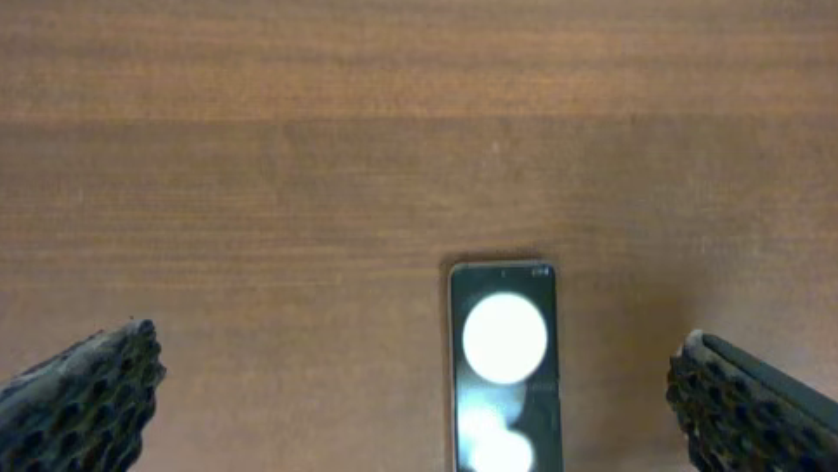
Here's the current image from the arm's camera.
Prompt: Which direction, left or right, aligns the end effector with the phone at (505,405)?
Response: right

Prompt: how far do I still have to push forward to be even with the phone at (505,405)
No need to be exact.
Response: 0.18 m

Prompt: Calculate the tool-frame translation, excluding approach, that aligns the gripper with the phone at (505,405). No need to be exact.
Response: right 0.05 m, down 0.23 m

